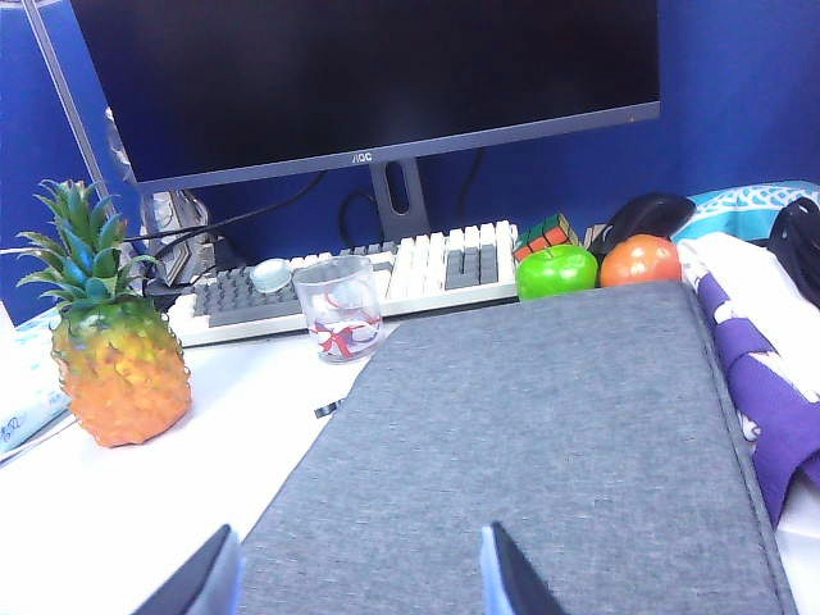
Query: How far should you strafe to line up with the gray bag located at (538, 437)?
Result: Just about 8.2 cm to the right.
Query: distance camera the gray bag located at (538, 437)
Result: 37.2 cm, roughly.
